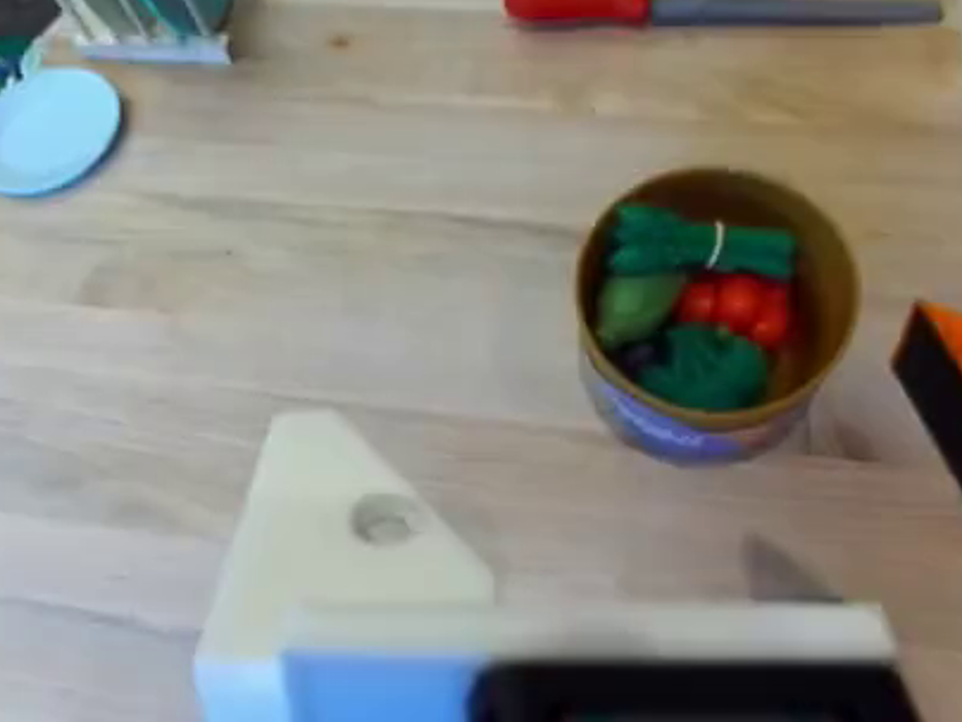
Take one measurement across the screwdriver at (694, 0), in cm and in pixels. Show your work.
Real size ~ 27.1 cm
Edge pixels: (506, 0), (886, 0)
Apparent size = 886 - 506 = 380 px
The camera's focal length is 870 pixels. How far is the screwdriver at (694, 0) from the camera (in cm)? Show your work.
Distance from the camera = focal length * real size / apparent size = 870 * 27.1 / 380 = 62.0 cm
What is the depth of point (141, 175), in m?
0.627
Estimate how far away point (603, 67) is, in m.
0.625
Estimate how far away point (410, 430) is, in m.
0.515
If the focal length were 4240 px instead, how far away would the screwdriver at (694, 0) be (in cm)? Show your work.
Distance from the camera = focal length * real size / apparent size = 4240 * 27.1 / 380 = 302.4 cm
